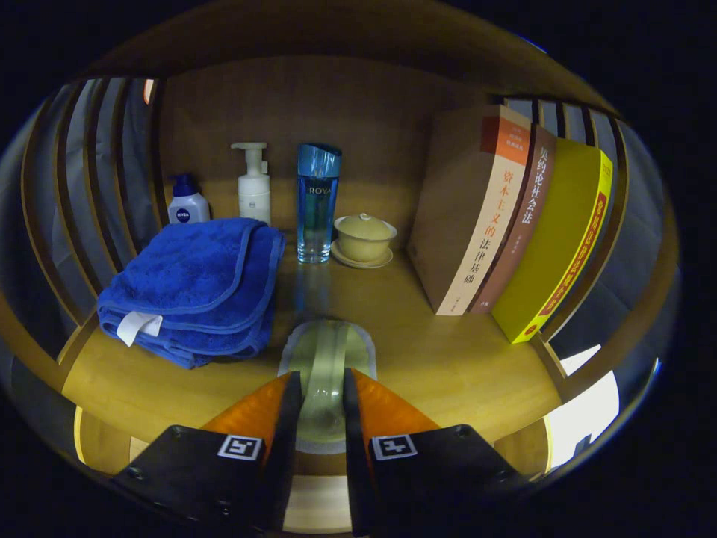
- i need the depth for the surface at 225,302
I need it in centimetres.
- 16.9cm.
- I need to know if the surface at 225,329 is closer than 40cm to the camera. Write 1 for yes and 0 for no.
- 1
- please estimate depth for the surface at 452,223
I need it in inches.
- 10.2in.
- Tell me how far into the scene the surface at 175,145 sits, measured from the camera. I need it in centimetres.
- 24.3cm.
